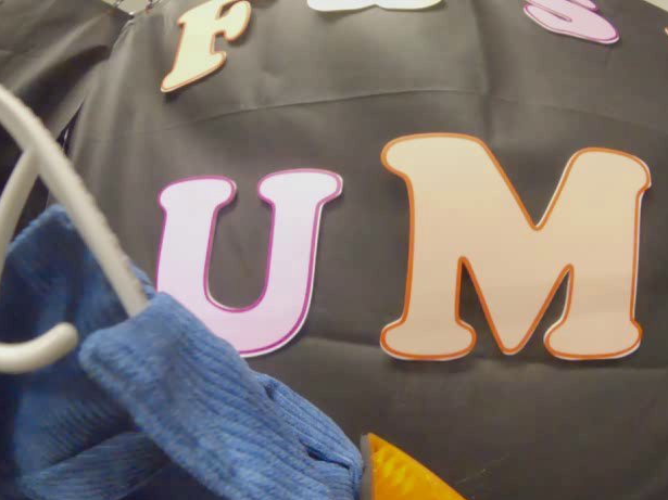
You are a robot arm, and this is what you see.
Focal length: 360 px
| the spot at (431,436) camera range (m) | 0.37 |
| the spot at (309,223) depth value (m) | 0.50 |
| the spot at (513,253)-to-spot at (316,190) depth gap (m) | 0.11 |
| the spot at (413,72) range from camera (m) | 0.50 |
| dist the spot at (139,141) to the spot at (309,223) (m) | 0.48 |
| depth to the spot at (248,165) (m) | 0.56 |
